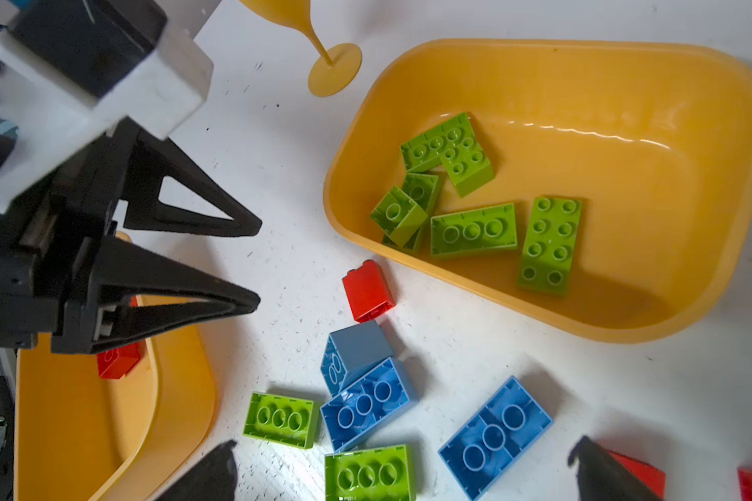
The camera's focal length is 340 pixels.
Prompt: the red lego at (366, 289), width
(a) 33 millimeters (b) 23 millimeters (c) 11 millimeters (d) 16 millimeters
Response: (a)

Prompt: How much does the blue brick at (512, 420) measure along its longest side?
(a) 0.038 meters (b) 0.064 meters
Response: (b)

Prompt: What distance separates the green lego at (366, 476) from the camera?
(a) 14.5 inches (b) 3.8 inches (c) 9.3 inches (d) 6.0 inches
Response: (c)

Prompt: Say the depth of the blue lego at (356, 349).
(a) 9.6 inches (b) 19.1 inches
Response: (a)

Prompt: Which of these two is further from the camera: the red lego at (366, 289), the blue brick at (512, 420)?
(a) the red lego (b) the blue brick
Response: (a)

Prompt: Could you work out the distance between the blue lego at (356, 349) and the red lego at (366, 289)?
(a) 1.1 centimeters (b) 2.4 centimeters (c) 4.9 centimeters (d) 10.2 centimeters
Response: (c)

